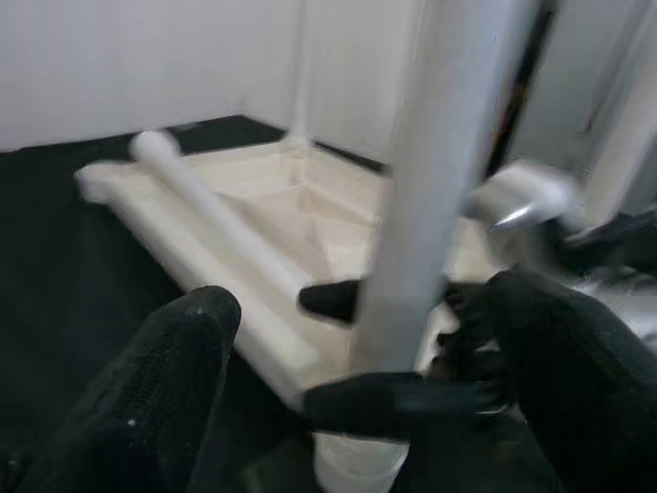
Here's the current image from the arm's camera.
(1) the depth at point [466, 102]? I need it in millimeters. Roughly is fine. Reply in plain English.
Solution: Along the camera's viewing axis, point [466, 102] is 159 mm out.
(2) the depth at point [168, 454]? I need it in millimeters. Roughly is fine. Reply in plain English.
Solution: Along the camera's viewing axis, point [168, 454] is 63 mm out.
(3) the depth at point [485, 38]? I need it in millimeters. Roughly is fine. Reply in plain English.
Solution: Along the camera's viewing axis, point [485, 38] is 149 mm out.
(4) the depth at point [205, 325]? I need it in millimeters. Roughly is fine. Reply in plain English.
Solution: Along the camera's viewing axis, point [205, 325] is 82 mm out.
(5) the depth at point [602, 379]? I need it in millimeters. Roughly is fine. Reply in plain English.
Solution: Along the camera's viewing axis, point [602, 379] is 64 mm out.
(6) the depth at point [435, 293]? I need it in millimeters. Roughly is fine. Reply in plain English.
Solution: Along the camera's viewing axis, point [435, 293] is 188 mm out.
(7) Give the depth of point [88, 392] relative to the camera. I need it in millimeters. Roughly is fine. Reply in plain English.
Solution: The depth of point [88, 392] is 62 mm.
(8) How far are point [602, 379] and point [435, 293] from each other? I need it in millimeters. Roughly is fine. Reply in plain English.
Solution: A string stretched from point [602, 379] to point [435, 293] would measure 125 mm.
